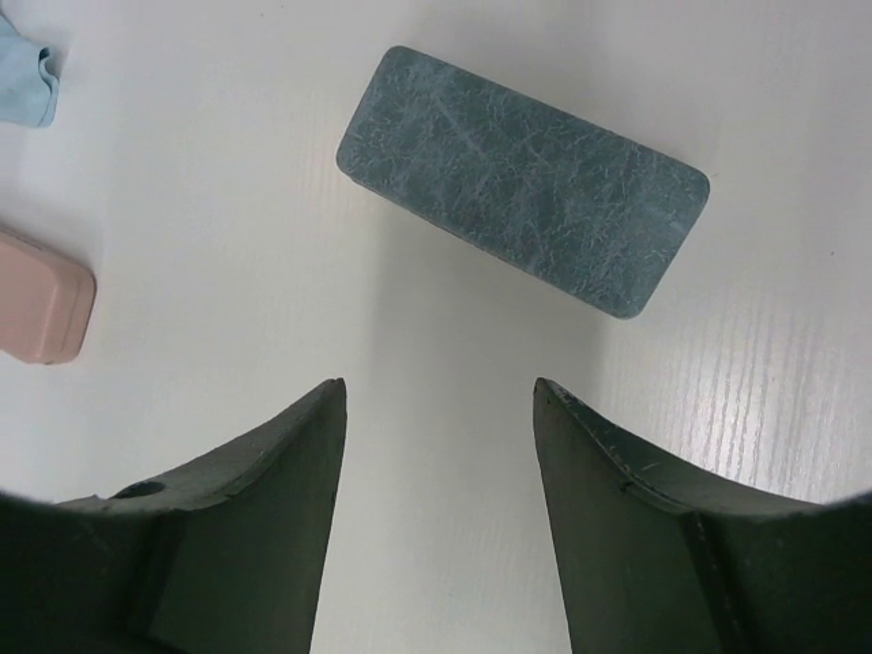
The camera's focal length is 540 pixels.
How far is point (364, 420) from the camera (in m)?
0.289
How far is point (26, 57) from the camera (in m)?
0.355
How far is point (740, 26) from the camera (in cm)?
22.7
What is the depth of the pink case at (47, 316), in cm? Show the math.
Physical size ~ 7.4 cm
Endpoints: (47, 250), (47, 363)
Size in the image = 363 - 250 = 113 px
Distance = focal length * physical size / size in the image = 540 * 7.4 / 113 = 35.4 cm
